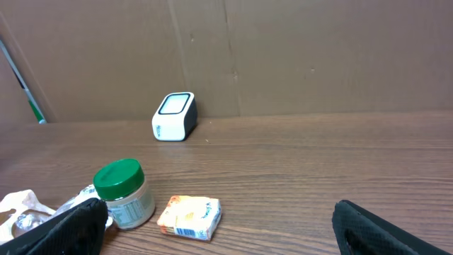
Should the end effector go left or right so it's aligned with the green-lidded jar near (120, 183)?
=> The answer is left.
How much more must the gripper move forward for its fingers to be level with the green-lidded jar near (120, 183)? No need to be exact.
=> The green-lidded jar near (120, 183) is 17 cm ahead.
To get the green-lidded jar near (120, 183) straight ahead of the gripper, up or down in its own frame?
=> Go down.
